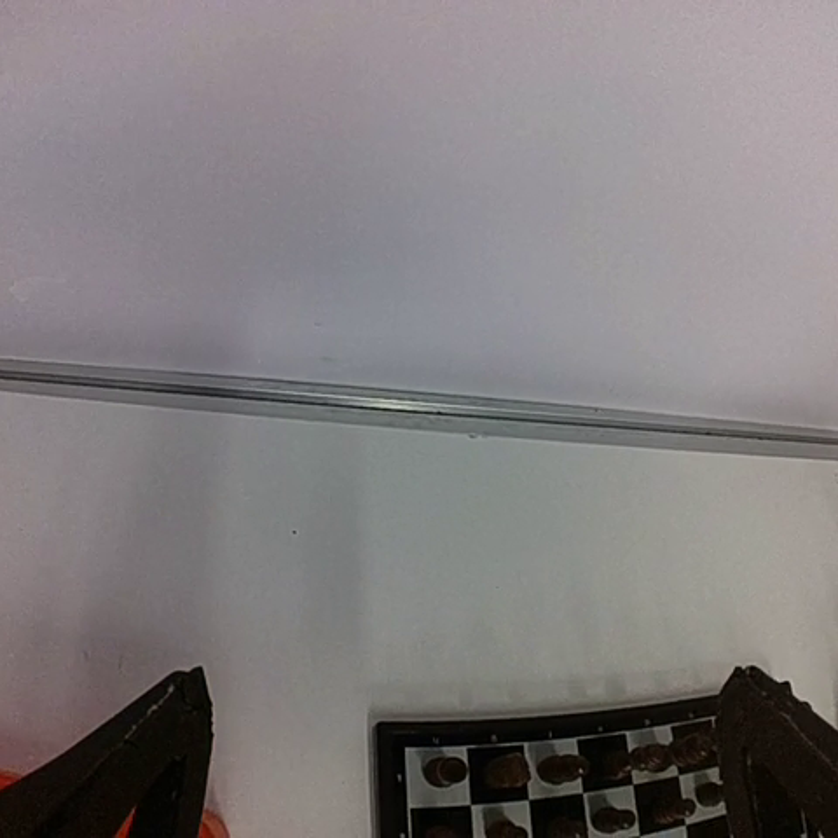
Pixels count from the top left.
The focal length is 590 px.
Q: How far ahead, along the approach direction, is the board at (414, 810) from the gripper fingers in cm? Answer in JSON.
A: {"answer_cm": 7.9}
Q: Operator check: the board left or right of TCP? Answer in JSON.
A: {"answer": "left"}
